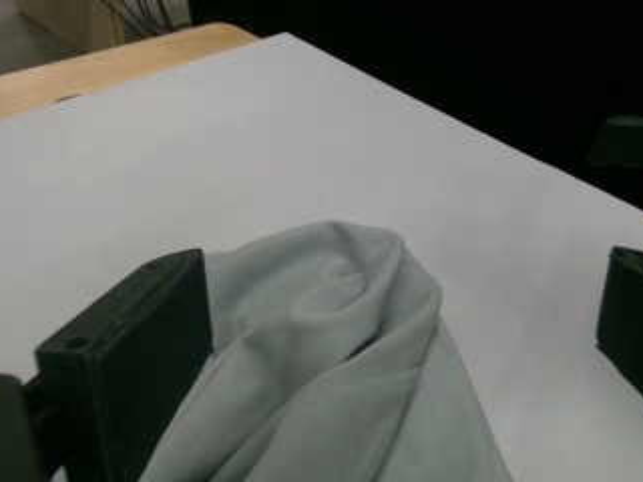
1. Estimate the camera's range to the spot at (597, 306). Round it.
12 in, roughly.
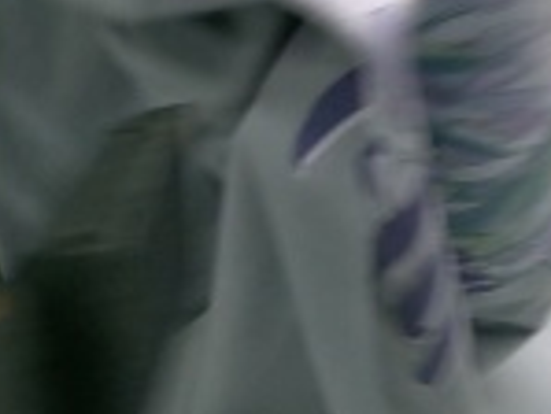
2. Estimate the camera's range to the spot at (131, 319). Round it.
3 in, roughly.
